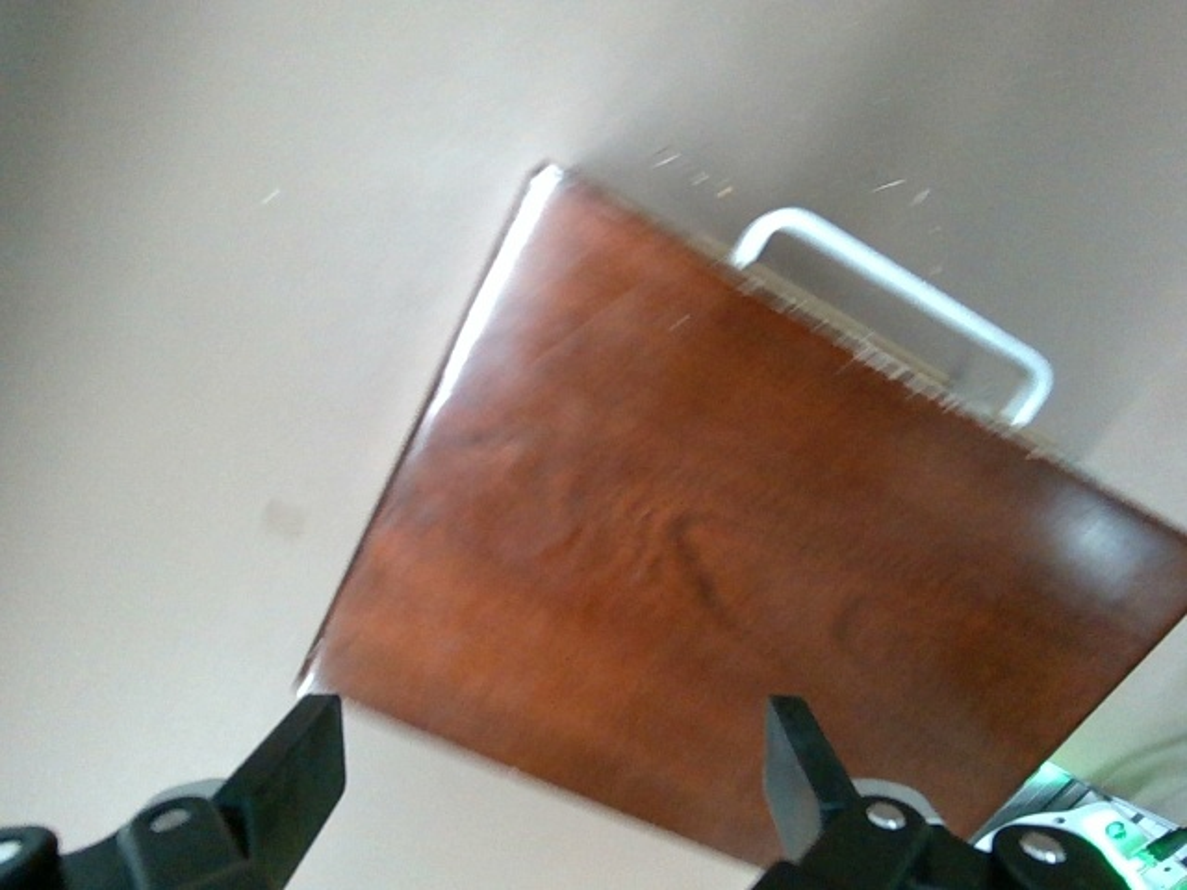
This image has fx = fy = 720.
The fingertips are 13.9 in off the work surface.
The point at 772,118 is 0.0 in above the work surface.
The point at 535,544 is 8.2 in above the work surface.
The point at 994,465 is 8.2 in above the work surface.
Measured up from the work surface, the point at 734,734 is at 8.2 in.
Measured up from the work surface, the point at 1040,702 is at 8.2 in.
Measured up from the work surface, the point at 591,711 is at 8.2 in.
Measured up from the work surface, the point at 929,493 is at 8.2 in.
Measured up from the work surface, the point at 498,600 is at 8.2 in.
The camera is 19.1 in above the work surface.
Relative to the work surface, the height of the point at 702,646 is 8.2 in.
